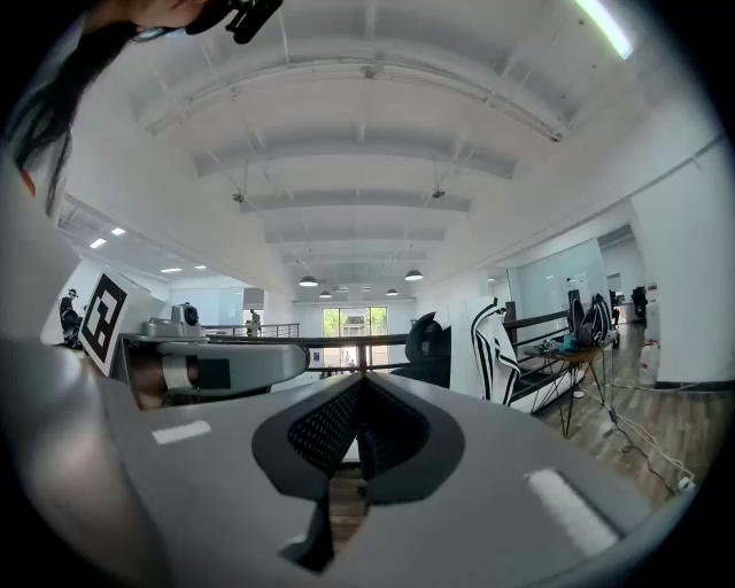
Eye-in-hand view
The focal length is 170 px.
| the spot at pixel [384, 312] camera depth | 6.65 m. |
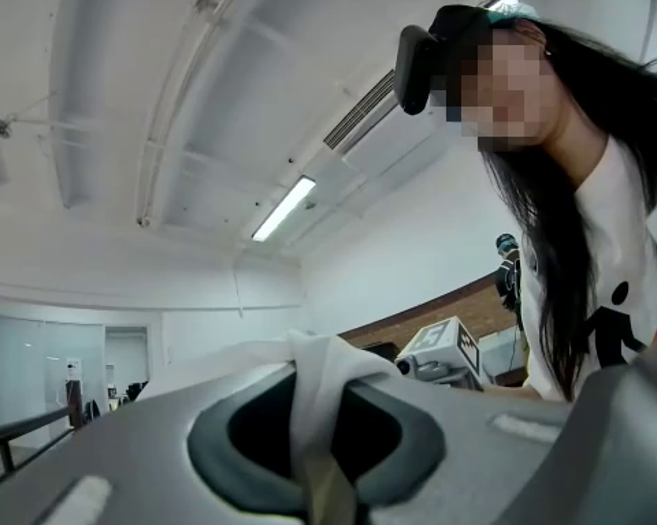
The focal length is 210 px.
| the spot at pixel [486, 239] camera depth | 2.11 m. |
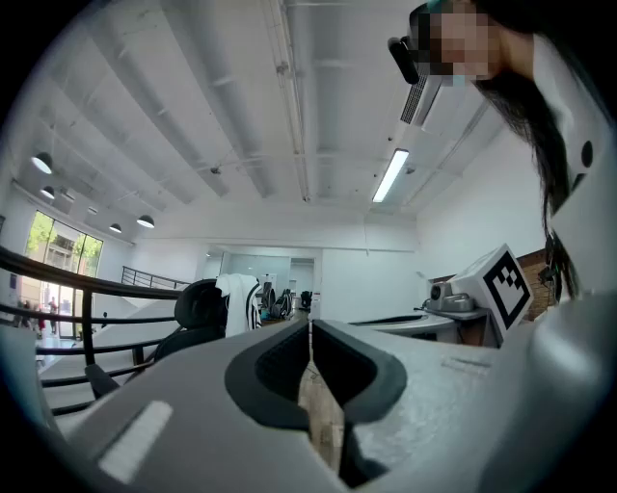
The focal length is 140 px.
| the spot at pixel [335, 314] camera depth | 3.01 m. |
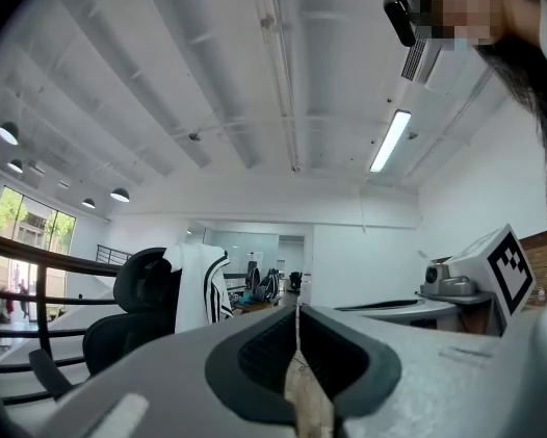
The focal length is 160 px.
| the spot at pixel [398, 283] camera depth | 2.36 m. |
